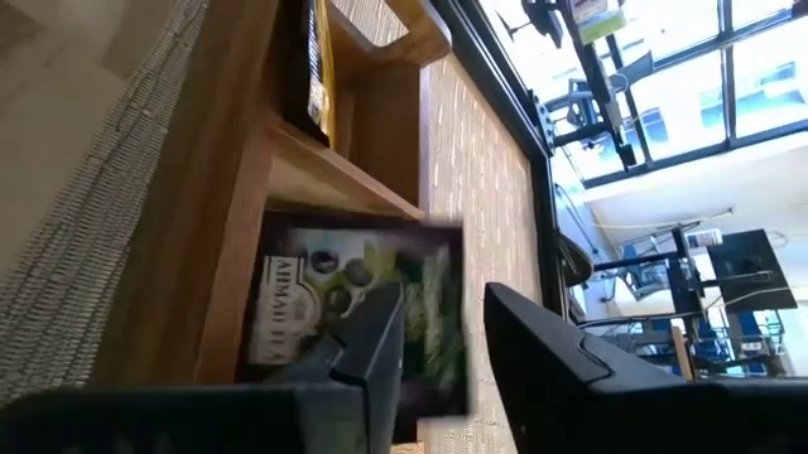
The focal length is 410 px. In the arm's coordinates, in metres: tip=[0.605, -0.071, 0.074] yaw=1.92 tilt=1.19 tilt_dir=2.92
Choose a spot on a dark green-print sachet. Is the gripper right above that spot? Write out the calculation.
Dark green-print sachet: pixel (432, 299)
Going straight down, the gripper lands at: (274, 341)
Error right in the image ≈ 0.018 m
Error up in the image ≈ 0.008 m
Image right, in the arm's axes = (cos(yaw), sin(yaw)) = (cos(1.92), sin(1.92)) = (-0.342, 0.940)
Image up, in the arm's axes = (-sin(yaw), cos(yaw)) = (-0.940, -0.342)
Move = error right × image right + error up × image up = 0.018 × (-0.342, 0.940) + 0.008 × (-0.940, -0.342) = (-0.014, 0.014) m
Target = tip + move = (0.605, -0.071) + (-0.014, 0.014) = (0.591, -0.057) m
Length of the move = √((-0.014)² + 0.014²) = 0.01980 m
Lined up (within 0.02 m)? 0.01980 < 0.02, so yes
